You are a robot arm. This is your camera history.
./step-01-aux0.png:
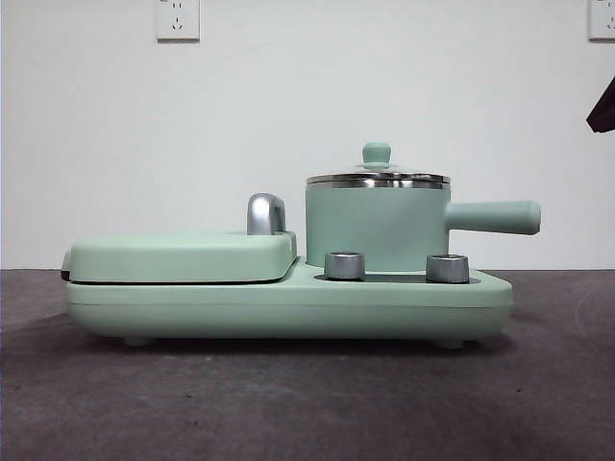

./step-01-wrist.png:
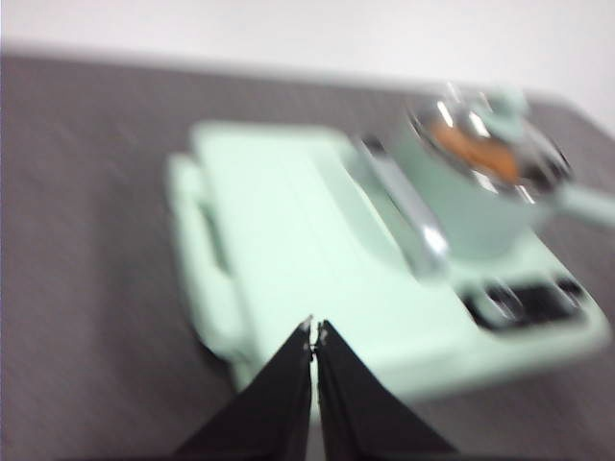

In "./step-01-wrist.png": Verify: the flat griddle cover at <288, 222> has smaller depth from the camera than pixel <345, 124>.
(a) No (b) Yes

(b)

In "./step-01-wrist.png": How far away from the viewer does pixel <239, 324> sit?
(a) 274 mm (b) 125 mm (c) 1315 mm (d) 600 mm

(a)

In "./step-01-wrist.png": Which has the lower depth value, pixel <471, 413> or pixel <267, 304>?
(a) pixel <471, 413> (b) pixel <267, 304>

(b)

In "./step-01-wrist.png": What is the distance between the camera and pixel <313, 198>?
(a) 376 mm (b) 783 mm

(a)

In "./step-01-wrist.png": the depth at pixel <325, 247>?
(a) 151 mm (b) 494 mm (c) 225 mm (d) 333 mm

(d)

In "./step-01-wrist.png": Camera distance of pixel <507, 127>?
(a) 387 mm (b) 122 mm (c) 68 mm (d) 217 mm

(a)

